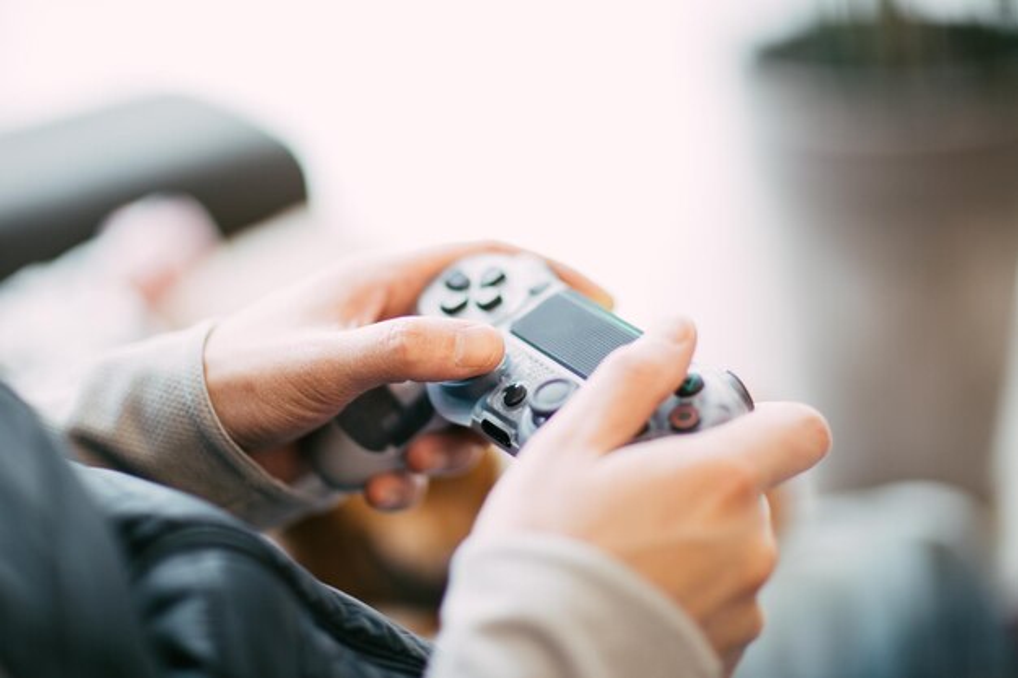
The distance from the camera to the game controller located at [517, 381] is 55.7 cm.
